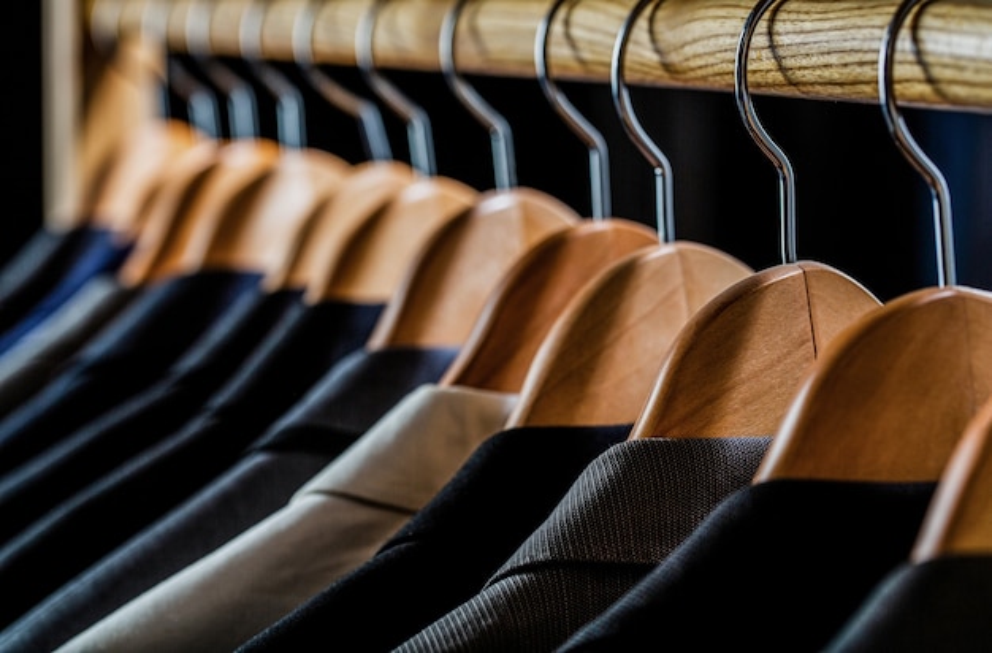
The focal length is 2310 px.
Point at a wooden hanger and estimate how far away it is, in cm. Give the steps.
Pixel: (466, 267)
Opposite edges: (371, 347), (545, 194)
Size in the image = √((545 − 371)² + (347 − 194)²) = 232 px
Physical size ≈ 11.2 cm
Distance = focal length × physical size ÷ size in the image = 2310 × 11.2 ÷ 232 = 111.5 cm
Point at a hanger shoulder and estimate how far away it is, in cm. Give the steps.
Pixel: (621, 335)
Opposite edges: (511, 423), (713, 249)
Size in the image = √((713 − 511)² + (423 − 249)²) = 267 px
Physical size ≈ 11.3 cm
Distance = focal length × physical size ÷ size in the image = 2310 × 11.3 ÷ 267 = 97.8 cm
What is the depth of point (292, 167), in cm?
139.4
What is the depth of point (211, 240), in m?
1.346
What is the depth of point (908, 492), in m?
0.816
